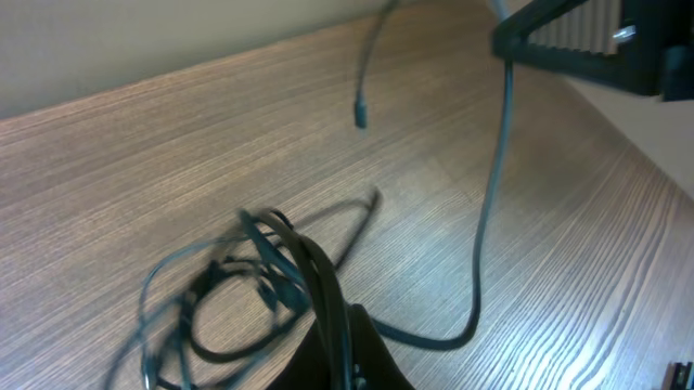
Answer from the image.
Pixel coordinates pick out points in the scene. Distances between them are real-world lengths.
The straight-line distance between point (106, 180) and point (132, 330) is 16 cm.
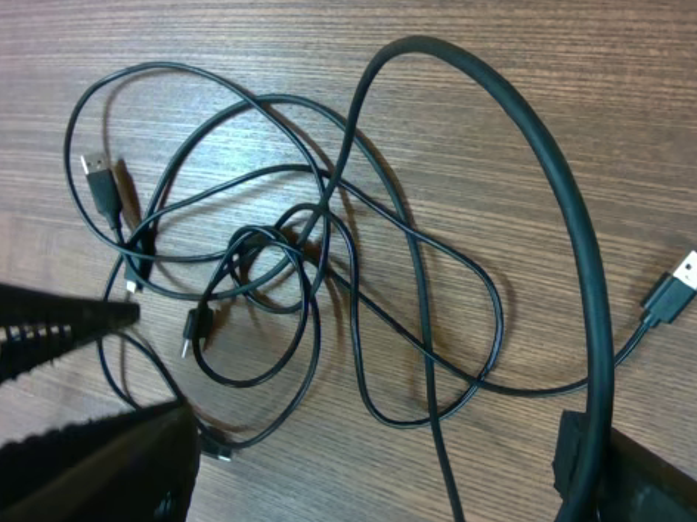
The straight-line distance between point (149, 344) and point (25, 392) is 12 cm.
